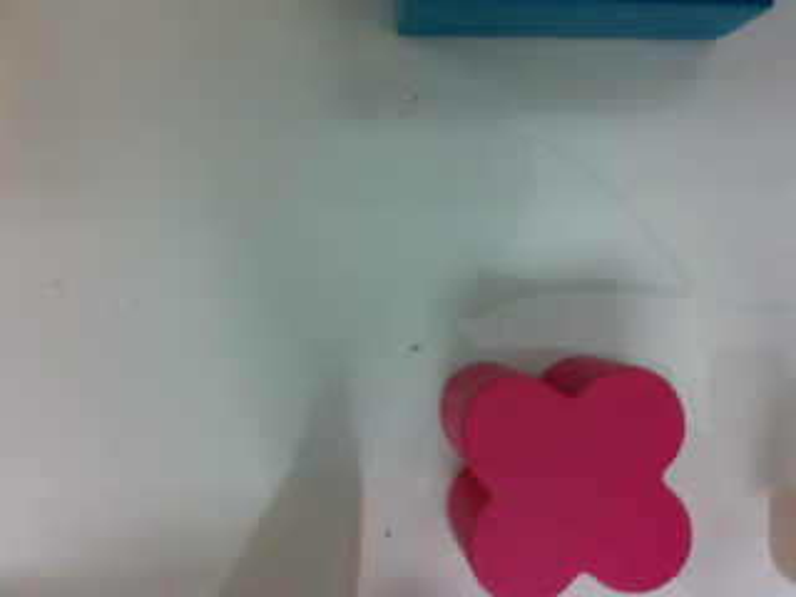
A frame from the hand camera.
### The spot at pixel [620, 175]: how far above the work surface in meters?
0.000 m

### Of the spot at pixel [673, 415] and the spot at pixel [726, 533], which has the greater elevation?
The spot at pixel [673, 415]

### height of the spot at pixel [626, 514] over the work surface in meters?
0.023 m

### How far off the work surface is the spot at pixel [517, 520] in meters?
0.023 m

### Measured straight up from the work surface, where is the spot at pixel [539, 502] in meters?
0.023 m

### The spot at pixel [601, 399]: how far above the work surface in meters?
0.023 m

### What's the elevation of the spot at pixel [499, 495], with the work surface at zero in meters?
0.023 m

